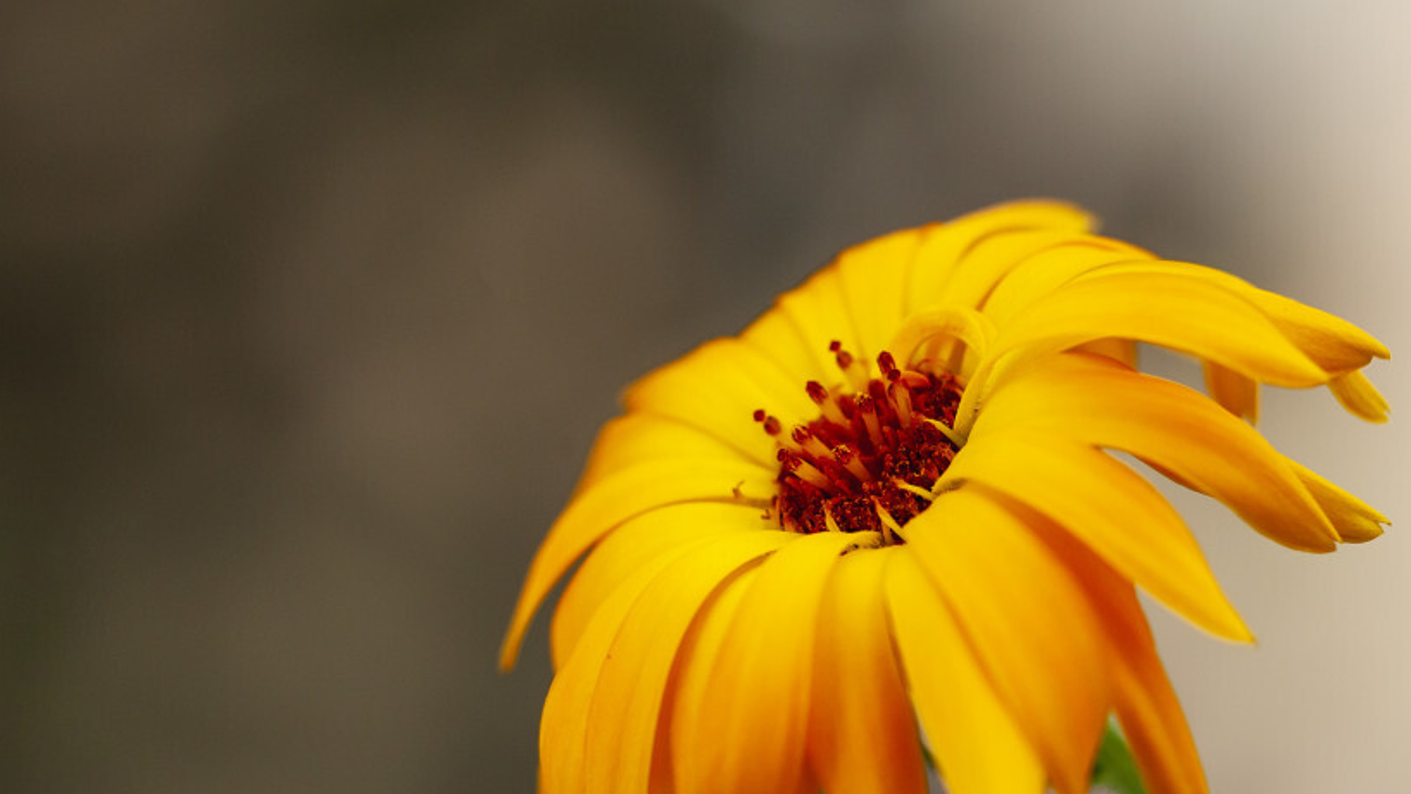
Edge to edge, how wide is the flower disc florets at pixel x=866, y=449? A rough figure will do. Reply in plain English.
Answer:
It measures about 1 centimetre.
